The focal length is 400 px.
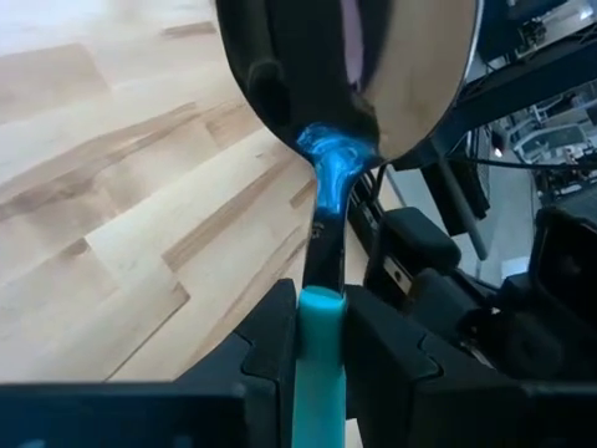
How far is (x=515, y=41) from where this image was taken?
0.84 meters

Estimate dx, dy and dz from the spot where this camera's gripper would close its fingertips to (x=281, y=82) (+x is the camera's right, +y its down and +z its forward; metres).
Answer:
(-0.011, -0.065, 0.019)

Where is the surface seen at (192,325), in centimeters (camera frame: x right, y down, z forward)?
(-8.7, 8.3, 32.5)

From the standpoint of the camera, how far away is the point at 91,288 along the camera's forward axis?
0.27 meters

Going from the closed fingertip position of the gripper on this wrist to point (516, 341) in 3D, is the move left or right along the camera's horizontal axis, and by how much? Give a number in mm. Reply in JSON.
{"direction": "right", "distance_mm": 82}

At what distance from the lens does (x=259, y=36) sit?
0.410 feet

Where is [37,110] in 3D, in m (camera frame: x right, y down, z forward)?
(-0.186, -0.081, 0.278)

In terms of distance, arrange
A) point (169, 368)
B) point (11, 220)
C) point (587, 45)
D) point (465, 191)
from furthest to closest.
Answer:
point (465, 191)
point (587, 45)
point (169, 368)
point (11, 220)

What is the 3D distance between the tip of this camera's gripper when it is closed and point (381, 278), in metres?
0.12

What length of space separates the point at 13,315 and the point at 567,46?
0.49 metres

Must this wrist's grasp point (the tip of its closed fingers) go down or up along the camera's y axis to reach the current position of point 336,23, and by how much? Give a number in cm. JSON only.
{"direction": "up", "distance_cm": 7.9}

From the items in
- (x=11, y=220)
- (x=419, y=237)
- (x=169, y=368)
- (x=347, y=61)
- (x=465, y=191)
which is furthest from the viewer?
(x=465, y=191)

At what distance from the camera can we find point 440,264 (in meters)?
0.19

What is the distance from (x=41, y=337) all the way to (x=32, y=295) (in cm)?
2.7

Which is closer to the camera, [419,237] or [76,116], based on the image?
[419,237]

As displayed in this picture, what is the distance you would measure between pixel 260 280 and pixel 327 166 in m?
0.29

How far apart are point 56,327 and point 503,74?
45.5 cm

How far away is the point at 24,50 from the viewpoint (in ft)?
0.93

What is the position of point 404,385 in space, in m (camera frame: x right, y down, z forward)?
(0.016, 0.025, 0.062)

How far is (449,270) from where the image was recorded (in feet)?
0.64

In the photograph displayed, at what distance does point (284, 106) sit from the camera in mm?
131

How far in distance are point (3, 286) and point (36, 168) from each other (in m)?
0.08

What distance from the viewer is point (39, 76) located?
0.937 feet

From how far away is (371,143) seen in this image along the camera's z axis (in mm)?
128

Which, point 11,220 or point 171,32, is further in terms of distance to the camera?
point 171,32

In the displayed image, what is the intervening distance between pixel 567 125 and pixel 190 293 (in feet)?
14.75

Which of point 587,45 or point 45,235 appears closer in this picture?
point 45,235
